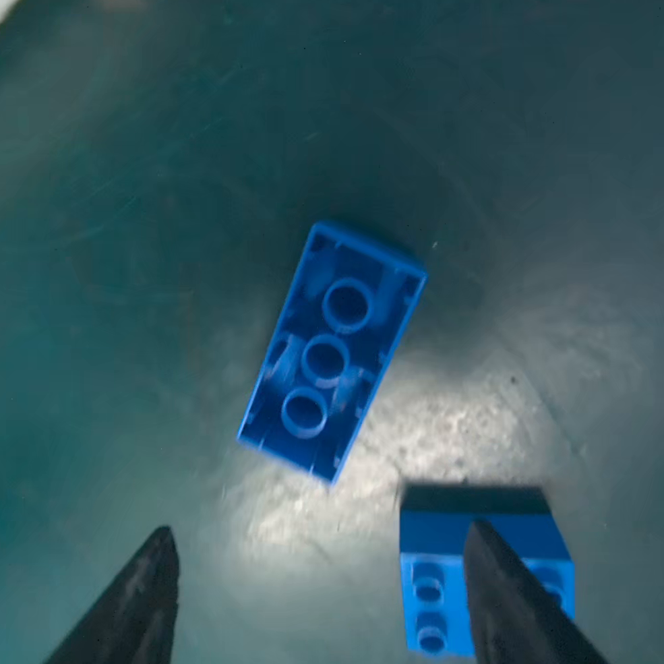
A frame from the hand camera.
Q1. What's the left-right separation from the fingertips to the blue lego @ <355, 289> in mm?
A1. right 13

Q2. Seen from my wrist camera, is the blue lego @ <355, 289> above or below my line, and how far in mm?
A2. up 34

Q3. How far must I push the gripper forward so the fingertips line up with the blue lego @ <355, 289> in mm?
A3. 46

